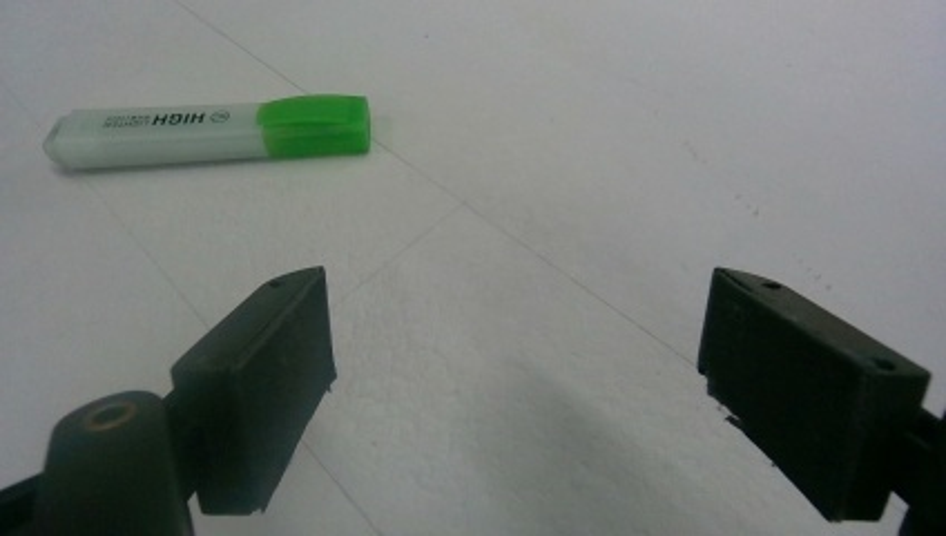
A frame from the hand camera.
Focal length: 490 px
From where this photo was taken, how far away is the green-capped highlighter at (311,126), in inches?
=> Depth: 7.3 in.
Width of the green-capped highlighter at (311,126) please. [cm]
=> That'd be about 2.1 cm.
